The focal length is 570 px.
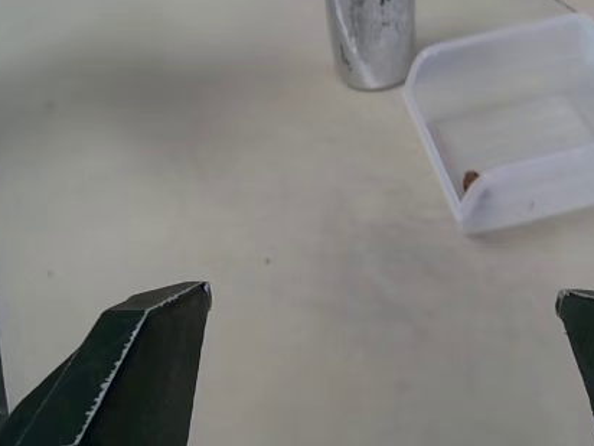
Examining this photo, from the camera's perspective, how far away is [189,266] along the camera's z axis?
0.894 feet

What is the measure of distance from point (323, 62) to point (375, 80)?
4.5cm

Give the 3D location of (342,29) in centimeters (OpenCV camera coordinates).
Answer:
(2.7, -11.1, 33.2)

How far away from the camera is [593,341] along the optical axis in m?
0.088

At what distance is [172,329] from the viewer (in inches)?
3.28

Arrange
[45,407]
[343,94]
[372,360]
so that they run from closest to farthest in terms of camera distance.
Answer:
[45,407] < [372,360] < [343,94]

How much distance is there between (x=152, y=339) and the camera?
0.075 m

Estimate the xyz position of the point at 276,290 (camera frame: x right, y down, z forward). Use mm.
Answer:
(-9, 30, 254)

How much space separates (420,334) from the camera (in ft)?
0.741

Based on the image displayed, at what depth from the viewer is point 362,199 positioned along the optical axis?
0.281 meters

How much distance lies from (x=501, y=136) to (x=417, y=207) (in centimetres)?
5.8

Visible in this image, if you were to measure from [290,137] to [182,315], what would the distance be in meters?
0.240

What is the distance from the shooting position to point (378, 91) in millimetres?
332

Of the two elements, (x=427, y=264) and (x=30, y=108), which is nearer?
(x=427, y=264)

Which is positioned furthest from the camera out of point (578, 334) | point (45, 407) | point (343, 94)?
point (343, 94)

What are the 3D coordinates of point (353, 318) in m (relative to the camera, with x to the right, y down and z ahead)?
(0.024, 0.040, 0.237)

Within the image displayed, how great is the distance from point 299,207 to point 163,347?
209mm

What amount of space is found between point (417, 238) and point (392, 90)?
11.2 centimetres

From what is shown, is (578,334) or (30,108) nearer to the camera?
(578,334)

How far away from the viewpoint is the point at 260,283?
0.846ft

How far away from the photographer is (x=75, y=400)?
0.062m

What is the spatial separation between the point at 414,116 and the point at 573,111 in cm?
8.2

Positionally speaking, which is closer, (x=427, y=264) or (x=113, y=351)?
(x=113, y=351)
